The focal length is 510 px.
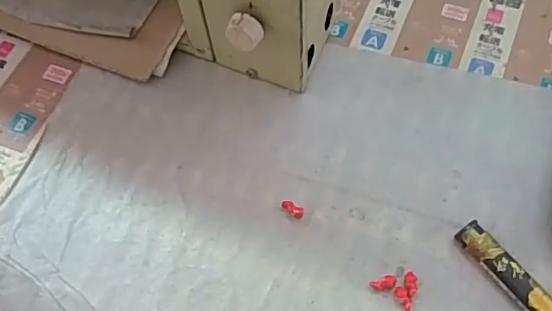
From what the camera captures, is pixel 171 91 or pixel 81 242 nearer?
pixel 81 242

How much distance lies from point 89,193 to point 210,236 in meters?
0.103

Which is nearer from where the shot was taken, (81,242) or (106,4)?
(81,242)

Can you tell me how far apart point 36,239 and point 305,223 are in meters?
0.202

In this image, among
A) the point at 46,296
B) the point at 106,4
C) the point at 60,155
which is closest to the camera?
the point at 46,296

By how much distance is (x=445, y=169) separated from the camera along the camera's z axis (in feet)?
1.298

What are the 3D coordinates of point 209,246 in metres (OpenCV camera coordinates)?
(-0.049, 0.069, 0.376)

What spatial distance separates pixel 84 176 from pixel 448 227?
0.926 ft

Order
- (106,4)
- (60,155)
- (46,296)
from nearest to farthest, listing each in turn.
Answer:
1. (46,296)
2. (60,155)
3. (106,4)

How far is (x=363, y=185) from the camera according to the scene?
1.292ft

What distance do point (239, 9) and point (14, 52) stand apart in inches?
8.93

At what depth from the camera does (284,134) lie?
0.424 meters

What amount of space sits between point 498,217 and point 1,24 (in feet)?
1.516

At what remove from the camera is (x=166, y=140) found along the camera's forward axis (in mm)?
423

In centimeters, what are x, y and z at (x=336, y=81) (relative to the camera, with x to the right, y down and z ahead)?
(5.3, -6.2, 44.5)

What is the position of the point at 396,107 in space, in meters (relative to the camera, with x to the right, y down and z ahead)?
(0.101, -0.039, 0.430)

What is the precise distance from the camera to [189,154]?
0.416 m

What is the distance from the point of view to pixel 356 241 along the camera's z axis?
37.0 centimetres

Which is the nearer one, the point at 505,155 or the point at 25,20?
the point at 505,155

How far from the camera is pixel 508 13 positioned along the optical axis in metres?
0.471

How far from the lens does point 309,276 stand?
1.182 ft

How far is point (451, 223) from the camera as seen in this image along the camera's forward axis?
37.0 centimetres

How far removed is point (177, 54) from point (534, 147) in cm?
30.7
